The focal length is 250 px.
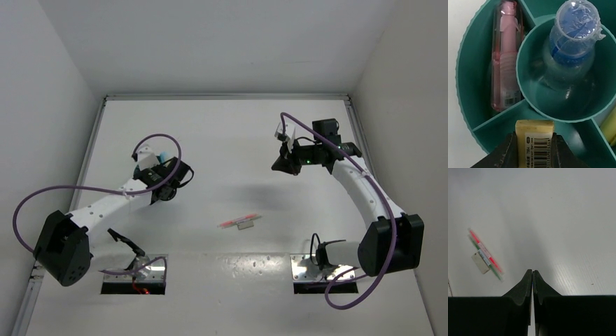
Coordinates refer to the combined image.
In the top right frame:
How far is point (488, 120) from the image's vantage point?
159mm

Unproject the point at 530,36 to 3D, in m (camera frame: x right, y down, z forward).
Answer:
(-0.001, -0.026, 0.141)

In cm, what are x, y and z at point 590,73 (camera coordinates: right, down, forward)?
(3.8, -0.7, 15.6)

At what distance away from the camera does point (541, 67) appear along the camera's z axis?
0.507 ft

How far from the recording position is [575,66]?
13.5 centimetres

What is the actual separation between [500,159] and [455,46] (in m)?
0.195

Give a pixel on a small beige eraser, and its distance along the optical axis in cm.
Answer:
[534,155], 13.4 cm

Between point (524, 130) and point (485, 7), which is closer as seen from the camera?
point (524, 130)

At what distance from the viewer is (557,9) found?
20.7 cm

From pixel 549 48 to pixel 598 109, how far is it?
45mm

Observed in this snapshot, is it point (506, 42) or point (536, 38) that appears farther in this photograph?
point (506, 42)

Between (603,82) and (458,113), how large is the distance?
16.5 centimetres

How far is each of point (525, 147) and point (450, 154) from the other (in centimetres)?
14.8

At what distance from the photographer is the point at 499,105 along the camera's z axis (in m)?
0.190

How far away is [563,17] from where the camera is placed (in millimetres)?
100

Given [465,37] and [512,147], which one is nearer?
[512,147]

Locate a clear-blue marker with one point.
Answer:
(572, 35)

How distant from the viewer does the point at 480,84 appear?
19.7 centimetres

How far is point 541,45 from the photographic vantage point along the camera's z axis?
151 mm
